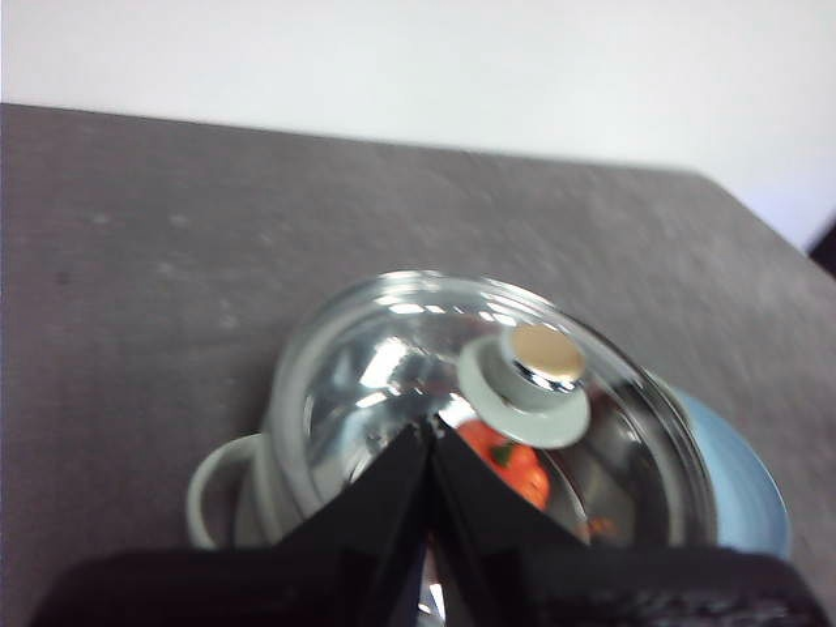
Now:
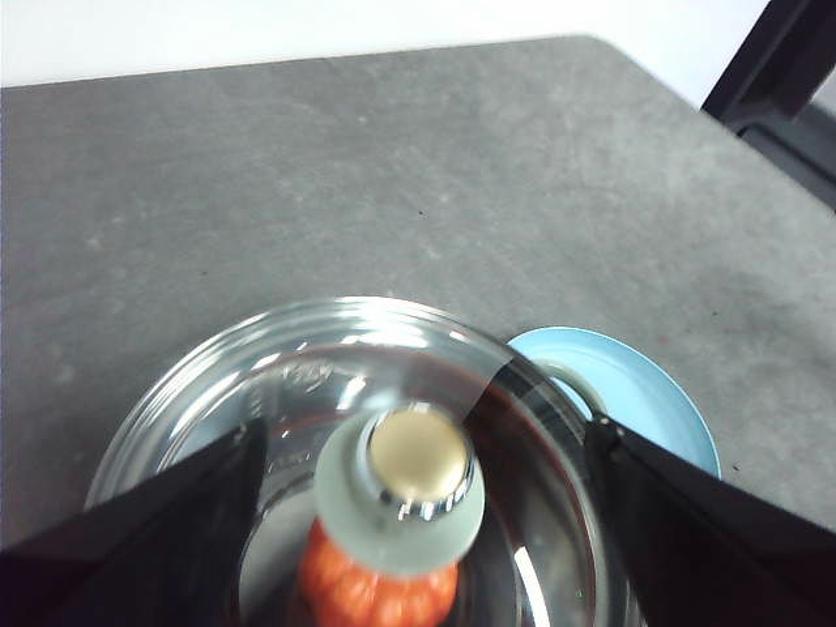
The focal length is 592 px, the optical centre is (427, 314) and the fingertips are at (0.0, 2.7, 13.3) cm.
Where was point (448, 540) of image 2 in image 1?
[557, 426]
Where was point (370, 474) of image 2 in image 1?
[511, 355]
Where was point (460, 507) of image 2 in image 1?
[569, 406]
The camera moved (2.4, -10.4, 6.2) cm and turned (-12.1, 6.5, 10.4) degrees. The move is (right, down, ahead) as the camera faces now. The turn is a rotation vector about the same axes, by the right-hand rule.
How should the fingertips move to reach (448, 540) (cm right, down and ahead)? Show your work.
Match in image 1: (557, 426)
Lens distortion: small
With the camera's turn undone = (557, 426) rotated by (12.1, -6.5, -10.4) degrees = (493, 281)
Shift in y = 281 − 540 = -259 px
Pixels from centre = 281 − 314 = -33 px
Depth = (focal length × move down − pixels from centre × move ahead) ÷ shift = (592 × (-10.4) − (-33) × 6.2) ÷ (-259) = (-6156.8 − (-204.6)) ÷ (-259) = -5952.2 ÷ (-259) = 23.0 cm
Right of the camera = (x − centre x) × depth ÷ focal length = (448 − 427) × 23.0 ÷ 592 = 0.8 cm
Down from the camera = (y − centre y) × depth ÷ focal length = (540 − 314) × 23.0 ÷ 592 = 8.8 cm
From the fingertips = (right, down, depth) − fingertips = (0.8, 8.8, 23.0) − (0.0, 2.7, 13.3) = (0.8, 6.1, 9.7) cm
Between the fingers? no
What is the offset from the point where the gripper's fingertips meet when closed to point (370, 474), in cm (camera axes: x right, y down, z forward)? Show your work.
Match in image 1: (511, 355)
Lens distortion: small
With the camera's turn undone = (511, 355) rotated by (12.1, -6.5, -10.4) degrees = (439, 220)
Shift in y = 220 − 474 = -254 px
Pixels from centre = 220 − 314 = -94 px
Depth = (focal length × move down − pixels from centre × move ahead) ÷ shift = (592 × (-10.4) − (-94) × 6.2) ÷ (-254) = (-6156.8 − (-582.8)) ÷ (-254) = -5574 ÷ (-254) = 21.9 cm
Right of the camera = (x − centre x) × depth ÷ focal length = (370 − 427) × 21.9 ÷ 592 = -2.1 cm
Down from the camera = (y − centre y) × depth ÷ focal length = (474 − 314) × 21.9 ÷ 592 = 5.9 cm
From the fingertips = (right, down, depth) − fingertips = (-2.1, 5.9, 21.9) − (0.0, 2.7, 13.3) = (-2.1, 3.2, 8.6) cm
Between the fingers? no
